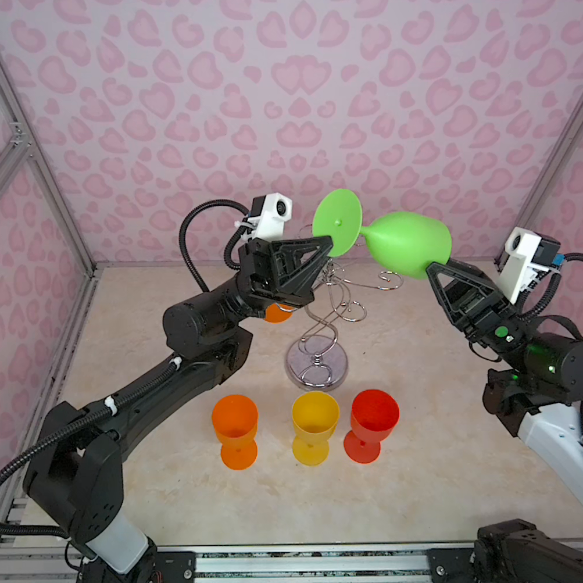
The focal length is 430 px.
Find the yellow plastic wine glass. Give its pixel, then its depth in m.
(315, 418), 0.830 m
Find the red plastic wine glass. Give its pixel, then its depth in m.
(375, 412), 0.791 m
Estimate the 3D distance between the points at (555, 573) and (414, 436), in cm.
37.3
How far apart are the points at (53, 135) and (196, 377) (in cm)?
73.5
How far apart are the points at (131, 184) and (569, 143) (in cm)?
101.0
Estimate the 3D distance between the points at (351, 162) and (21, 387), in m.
0.918
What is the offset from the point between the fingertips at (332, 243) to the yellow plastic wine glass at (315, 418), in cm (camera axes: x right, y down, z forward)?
1.3, 29.0, 34.1
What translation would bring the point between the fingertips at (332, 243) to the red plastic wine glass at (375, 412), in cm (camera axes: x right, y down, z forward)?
11.8, 27.0, 30.3
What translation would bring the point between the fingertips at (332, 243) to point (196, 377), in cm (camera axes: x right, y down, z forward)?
-16.4, 16.2, 6.2
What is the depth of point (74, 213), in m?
1.129
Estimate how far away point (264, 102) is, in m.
0.927
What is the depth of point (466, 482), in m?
0.851
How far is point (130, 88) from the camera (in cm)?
89.7
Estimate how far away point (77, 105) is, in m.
0.919
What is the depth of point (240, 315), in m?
0.566
